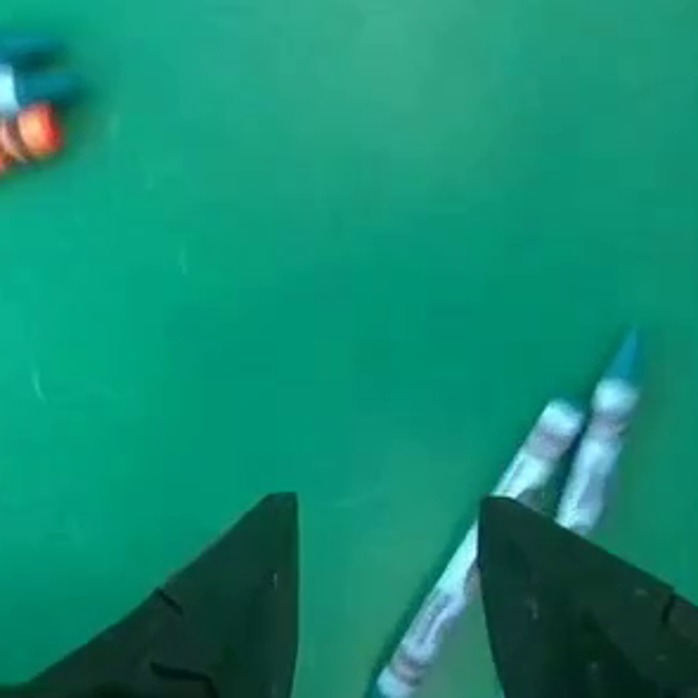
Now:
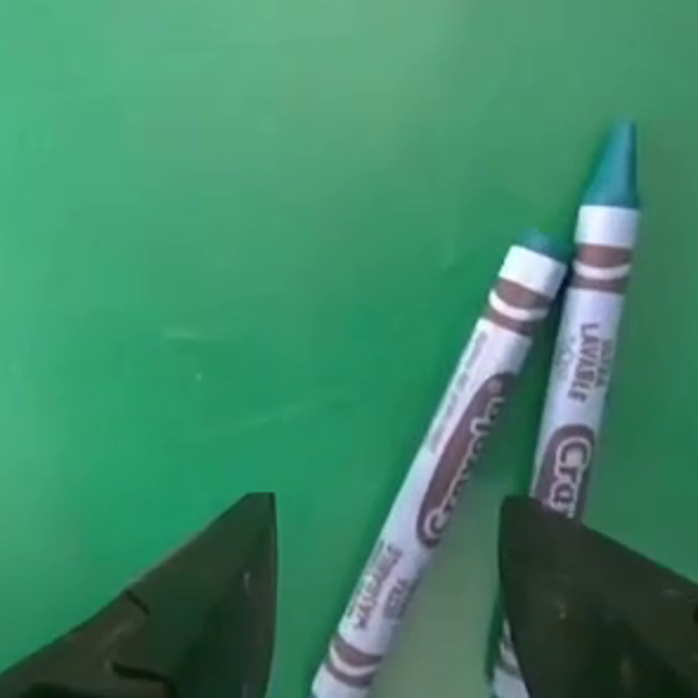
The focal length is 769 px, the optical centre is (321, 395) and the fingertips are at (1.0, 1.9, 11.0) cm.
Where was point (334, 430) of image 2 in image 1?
[409, 511]
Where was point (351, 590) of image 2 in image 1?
[412, 618]
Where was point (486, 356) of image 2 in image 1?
[523, 475]
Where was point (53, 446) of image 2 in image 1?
[210, 500]
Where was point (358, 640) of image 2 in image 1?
[416, 652]
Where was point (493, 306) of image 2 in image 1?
[529, 443]
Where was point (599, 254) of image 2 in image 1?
[607, 416]
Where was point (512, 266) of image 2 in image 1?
[545, 417]
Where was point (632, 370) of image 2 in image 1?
[623, 501]
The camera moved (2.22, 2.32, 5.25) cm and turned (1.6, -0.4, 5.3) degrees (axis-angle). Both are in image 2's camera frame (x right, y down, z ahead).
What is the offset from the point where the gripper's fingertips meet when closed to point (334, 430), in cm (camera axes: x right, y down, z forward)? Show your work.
Same point in image 1: (409, 511)
Lens distortion: small
With the camera's turn undone = (409, 511) rotated by (-1.6, 0.4, -5.3) degrees = (426, 524)
Parallax in y = 524 - 430 = 94 px
Pixels from centre = 524 - 395 = 129 px
Depth = (focal length × move down - pixels from centre × move ahead) / parallax = (769 × 2.32 - 129 × 5.25) / 94 = (1784.08 - 677.25) / 94 = 1106.83 / 94 = 11.8 cm
Right of the camera = (x - centre x) × depth / focal length = (334 - 321) × 11.8 / 769 = 0.2 cm
Down from the camera = (y - centre y) × depth / focal length = (430 - 395) × 11.8 / 769 = 0.5 cm
From the fingertips = (right, down, depth) - fingertips = (0.2, 0.5, 11.8) - (1.0, 1.9, 11.0) = (-0.8, -1.4, 0.8) cm
Between the fingers? maybe
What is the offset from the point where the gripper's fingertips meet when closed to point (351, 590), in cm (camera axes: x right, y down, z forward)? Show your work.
Same point in image 1: (412, 618)
Lens distortion: small
With the camera's turn undone = (412, 618) rotated by (-1.6, 0.4, -5.3) degrees = (440, 632)
Parallax in x = 440 - 351 = 89 px
Pixels from centre = 440 - 321 = 119 px
Depth = (focal length × move right - pixels from centre × move ahead) / parallax = (769 × 2.22 - 119 × 5.25) / 89 = (1707.18 - 624.75) / 89 = 1082.43 / 89 = 12.2 cm
Right of the camera = (x - centre x) × depth / focal length = (351 - 321) × 12.2 / 769 = 0.5 cm
Down from the camera = (y - centre y) × depth / focal length = (590 - 395) × 12.2 / 769 = 3.1 cm
From the fingertips = (right, down, depth) - fingertips = (0.5, 3.1, 12.2) - (1.0, 1.9, 11.0) = (-0.5, 1.2, 1.2) cm
Between the fingers? maybe
